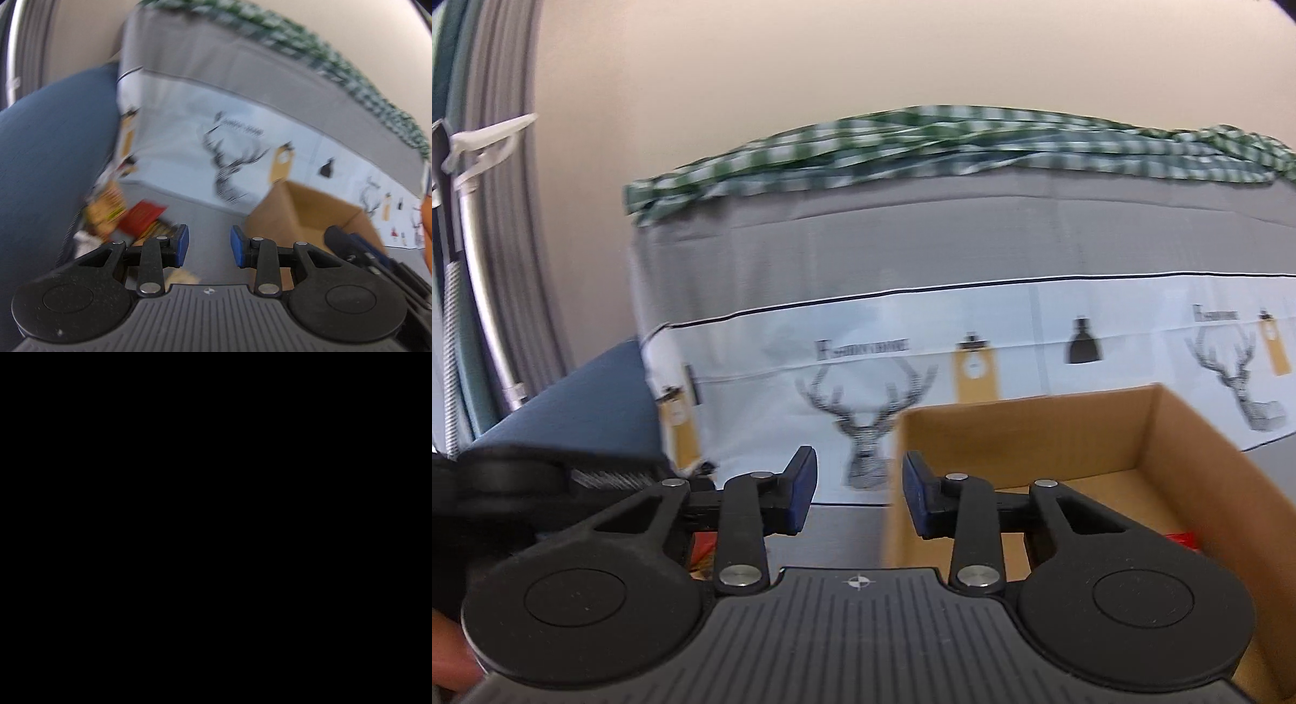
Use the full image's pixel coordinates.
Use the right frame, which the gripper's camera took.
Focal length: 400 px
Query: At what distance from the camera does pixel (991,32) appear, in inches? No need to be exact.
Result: 23 in from the camera.
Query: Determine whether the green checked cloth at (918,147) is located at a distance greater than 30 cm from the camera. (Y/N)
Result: Y
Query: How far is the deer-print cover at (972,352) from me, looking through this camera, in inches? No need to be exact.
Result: The camera is 22 in from the deer-print cover at (972,352).
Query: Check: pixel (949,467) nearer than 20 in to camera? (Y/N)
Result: Y
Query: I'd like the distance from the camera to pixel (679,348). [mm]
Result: It's roughly 583 mm from the lens.
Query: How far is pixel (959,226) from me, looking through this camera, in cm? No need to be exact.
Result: Its depth is about 55 cm.
